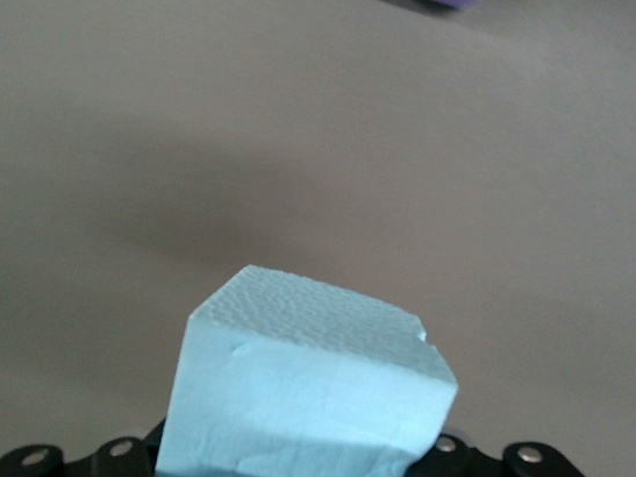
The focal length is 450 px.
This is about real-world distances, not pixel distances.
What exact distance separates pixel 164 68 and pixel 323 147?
6.42 inches

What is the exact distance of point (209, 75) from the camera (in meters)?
0.412

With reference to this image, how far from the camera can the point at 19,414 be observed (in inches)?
22.79

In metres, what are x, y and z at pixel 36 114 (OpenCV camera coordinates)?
(-0.277, -0.122, 0.442)

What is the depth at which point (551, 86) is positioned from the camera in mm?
384

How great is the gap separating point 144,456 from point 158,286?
16.06 inches

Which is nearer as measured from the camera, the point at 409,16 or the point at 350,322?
the point at 350,322

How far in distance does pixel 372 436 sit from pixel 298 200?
354 mm

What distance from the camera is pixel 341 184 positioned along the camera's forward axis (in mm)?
432

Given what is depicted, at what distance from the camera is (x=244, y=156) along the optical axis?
433 millimetres

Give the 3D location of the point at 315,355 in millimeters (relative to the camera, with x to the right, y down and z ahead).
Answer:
(-1, 25, 97)

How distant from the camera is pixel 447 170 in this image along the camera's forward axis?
417mm

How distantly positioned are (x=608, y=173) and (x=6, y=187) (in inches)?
23.41

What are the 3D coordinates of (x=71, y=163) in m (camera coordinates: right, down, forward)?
(-0.250, -0.076, 0.455)

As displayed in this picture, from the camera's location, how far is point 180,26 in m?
0.401

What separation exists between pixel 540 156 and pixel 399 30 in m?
0.167

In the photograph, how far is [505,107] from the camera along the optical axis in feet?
1.291

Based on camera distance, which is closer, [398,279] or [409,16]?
[409,16]

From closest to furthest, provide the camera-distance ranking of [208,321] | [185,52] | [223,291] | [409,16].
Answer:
[208,321] < [223,291] < [409,16] < [185,52]

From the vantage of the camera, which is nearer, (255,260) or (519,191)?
(519,191)

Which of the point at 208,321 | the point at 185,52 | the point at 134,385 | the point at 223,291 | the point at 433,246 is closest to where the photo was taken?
the point at 208,321

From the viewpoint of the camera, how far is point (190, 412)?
0.099 metres

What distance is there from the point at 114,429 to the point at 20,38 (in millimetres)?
458
